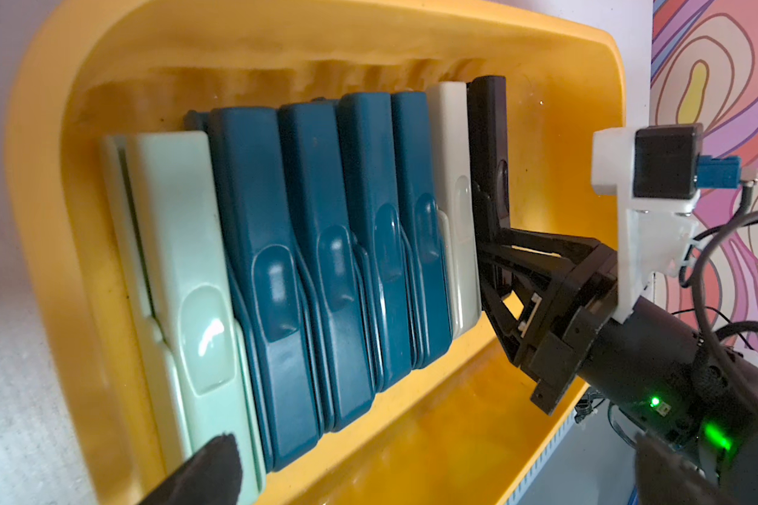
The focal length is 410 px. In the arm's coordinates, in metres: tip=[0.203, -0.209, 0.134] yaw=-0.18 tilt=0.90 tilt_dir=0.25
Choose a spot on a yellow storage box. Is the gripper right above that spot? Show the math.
Yellow storage box: pixel (289, 43)
Spot straight below the gripper: (255, 351)
Error right in the picture ~ 0.020 m
Error up in the picture ~ 0.107 m
Picture right, in the arm's axes = (cos(yaw), sin(yaw)) = (cos(-0.18), sin(-0.18)) = (0.984, -0.179)
Picture up, in the arm's axes = (-sin(yaw), cos(yaw)) = (0.179, 0.984)
Move = error right * picture right + error up * picture up = 0.020 * (0.984, -0.179) + 0.107 * (0.179, 0.984) = (0.039, 0.102) m
New position = tip + move = (0.203, -0.209) + (0.039, 0.102) = (0.242, -0.107) m
Length of the move = sqrt(0.039**2 + 0.102**2) = 0.109 m
Lined up (within 0.02 m)? 0.109 >= 0.02, so no
